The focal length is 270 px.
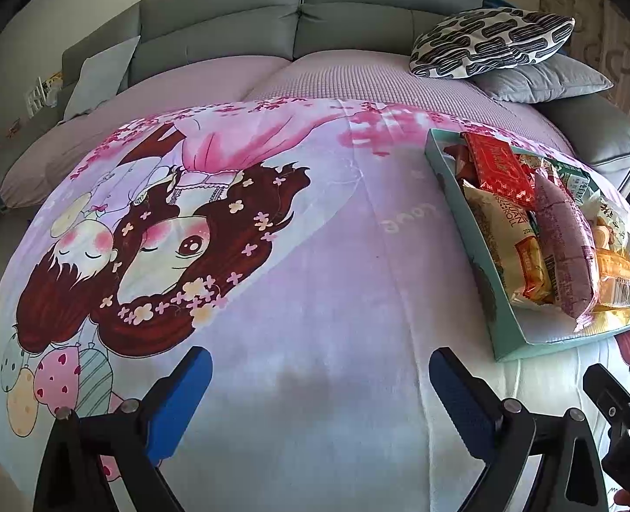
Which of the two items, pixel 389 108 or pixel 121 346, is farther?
pixel 389 108

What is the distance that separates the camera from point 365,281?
6.40 inches

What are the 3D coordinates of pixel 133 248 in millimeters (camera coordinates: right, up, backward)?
(-153, 9, -189)

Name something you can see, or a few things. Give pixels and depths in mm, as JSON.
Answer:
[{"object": "blanket", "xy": [320, 323], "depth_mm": 147}]

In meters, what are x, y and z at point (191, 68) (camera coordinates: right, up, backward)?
(-0.418, 0.644, -0.674)

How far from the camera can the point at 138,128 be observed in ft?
1.11

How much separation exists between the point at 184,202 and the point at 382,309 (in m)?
0.19

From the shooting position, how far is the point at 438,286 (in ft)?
0.52

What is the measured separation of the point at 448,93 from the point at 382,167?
0.33 m

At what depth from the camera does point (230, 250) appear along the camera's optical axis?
182 millimetres

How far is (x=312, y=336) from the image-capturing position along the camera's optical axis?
14.3cm

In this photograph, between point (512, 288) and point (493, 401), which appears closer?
point (493, 401)

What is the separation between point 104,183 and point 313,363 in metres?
0.30

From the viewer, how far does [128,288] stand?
16.5 centimetres

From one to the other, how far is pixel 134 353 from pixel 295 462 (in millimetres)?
118

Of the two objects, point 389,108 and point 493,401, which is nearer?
point 493,401

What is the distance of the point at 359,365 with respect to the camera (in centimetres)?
13.1

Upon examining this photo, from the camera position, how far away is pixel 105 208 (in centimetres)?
20.9
